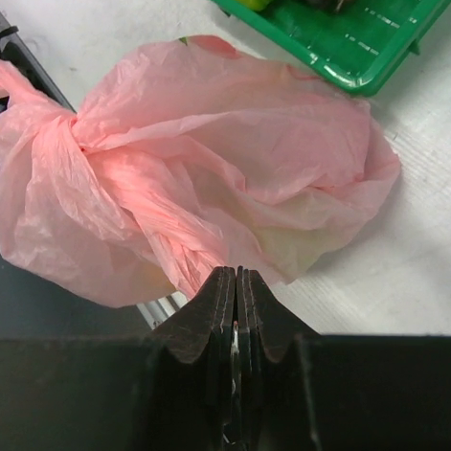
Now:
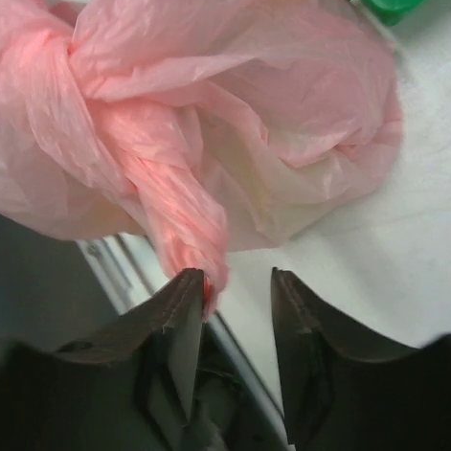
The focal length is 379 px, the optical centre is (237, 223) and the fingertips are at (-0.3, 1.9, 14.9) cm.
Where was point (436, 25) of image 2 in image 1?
[411, 87]
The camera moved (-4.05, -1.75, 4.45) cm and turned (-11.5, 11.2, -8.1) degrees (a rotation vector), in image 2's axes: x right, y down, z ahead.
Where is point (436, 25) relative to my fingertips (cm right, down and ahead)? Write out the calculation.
Same point in image 1: (411, 87)
Lens distortion: small
Without the rotation = (411, 87) rotated by (11.5, -11.2, 8.1) degrees = (361, 30)
Shift in x = 361 − 436 = -75 px
Pixels from centre = 361 − 237 = 124 px
Depth = (focal length × move right − pixels from centre × move ahead) ÷ shift = (379 × (-4.05) − 124 × 4.45) ÷ (-75) = (-1534.95 − 551.8) ÷ (-75) = -2086.75 ÷ (-75) = 27.8 cm
Right of the camera ≈ 14.9 cm
Down from the camera ≈ -14.9 cm
Offset = (right, down, depth) − fingertips = (14.9, -14.9, 27.8) − (-0.3, 1.9, 14.9) = (15.2, -16.8, 12.9) cm
Between the fingers? no
